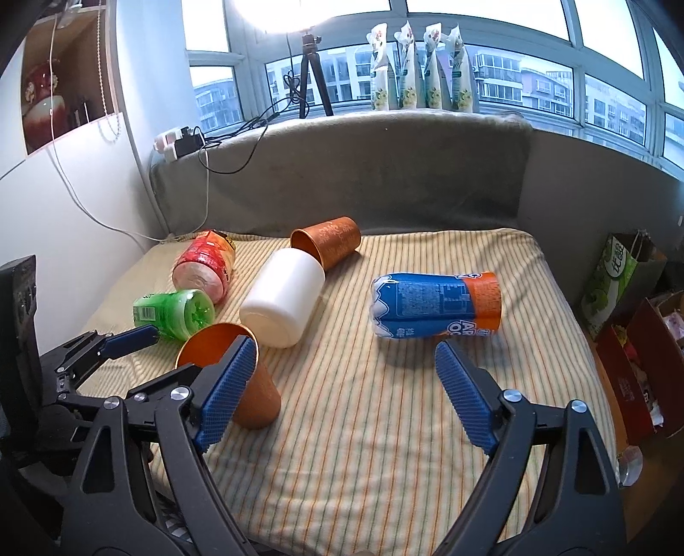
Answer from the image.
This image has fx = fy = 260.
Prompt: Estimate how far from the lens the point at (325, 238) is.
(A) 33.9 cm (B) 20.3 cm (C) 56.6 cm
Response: (A)

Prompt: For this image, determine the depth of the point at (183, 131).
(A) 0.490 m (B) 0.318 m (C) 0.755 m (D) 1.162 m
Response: (A)

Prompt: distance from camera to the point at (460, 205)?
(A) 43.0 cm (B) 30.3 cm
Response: (A)

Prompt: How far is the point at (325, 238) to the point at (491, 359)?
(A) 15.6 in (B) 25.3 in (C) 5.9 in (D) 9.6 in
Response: (D)

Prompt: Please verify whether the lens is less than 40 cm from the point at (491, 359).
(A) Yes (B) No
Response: (A)

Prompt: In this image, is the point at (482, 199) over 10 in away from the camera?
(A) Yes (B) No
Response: (A)

